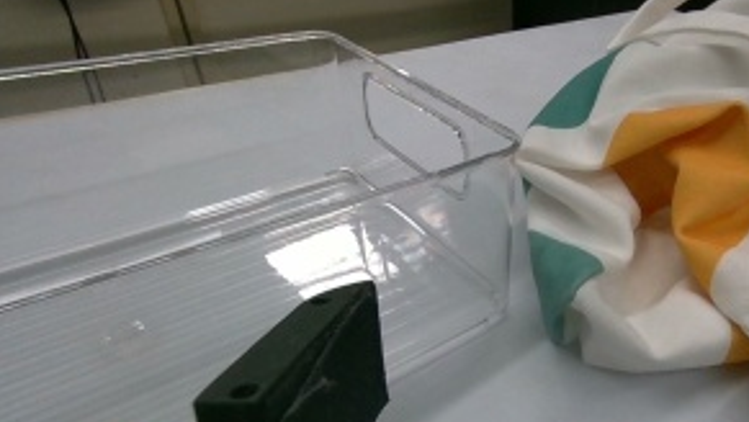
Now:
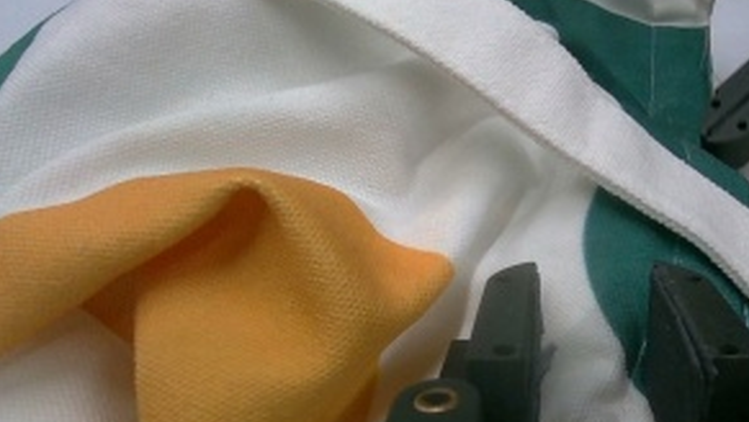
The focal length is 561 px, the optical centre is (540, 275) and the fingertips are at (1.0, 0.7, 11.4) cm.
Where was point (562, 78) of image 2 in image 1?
out of view
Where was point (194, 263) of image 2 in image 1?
[699, 139]
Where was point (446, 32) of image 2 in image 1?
out of view
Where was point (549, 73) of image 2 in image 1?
out of view
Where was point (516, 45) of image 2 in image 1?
out of view
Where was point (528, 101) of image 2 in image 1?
out of view
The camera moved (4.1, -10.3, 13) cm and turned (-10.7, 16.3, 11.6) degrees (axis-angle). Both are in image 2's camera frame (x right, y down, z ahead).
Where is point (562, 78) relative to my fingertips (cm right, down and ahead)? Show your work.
Match in image 1: out of view, so can't triangulate
Estimated depth ≈ 10.2 cm
Right of the camera = (x - centre x) × depth / focal length = (562 - 540) × 10.2 / 561 = 0.4 cm
Down from the camera = (y - centre y) × depth / focal length = (78 - 275) × 10.2 / 561 = -3.6 cm
Offset = (right, down, depth) - fingertips = (0.4, -3.6, 10.2) - (1.0, 0.7, 11.4) = (-0.6, -4.3, -1.2) cm
Would the fingertips close on that exact spot? no
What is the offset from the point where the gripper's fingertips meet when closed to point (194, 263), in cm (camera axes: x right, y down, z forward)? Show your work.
Match in image 1: (699, 139)
Lens distortion: small
Without the rotation = (699, 139) rotated by (10.7, -16.3, -11.6) degrees = (499, 13)
Parallax in x = 499 - 194 = 305 px
Pixels from centre = 499 - 540 = -41 px
Depth = (focal length × move right - pixels from centre × move ahead) / parallax = (561 × 4.1 - (-41) × 13) / 305 = (2300.1 - (-533)) / 305 = 2833.1 / 305 = 9.3 cm
Right of the camera = (x - centre x) × depth / focal length = (194 - 540) × 9.3 / 561 = -5.7 cm
Down from the camera = (y - centre y) × depth / focal length = (263 - 275) × 9.3 / 561 = -0.2 cm
Offset = (right, down, depth) - fingertips = (-5.7, -0.2, 9.3) - (1.0, 0.7, 11.4) = (-6.7, -0.9, -2.1) cm
Would the fingertips close on that exact spot? no
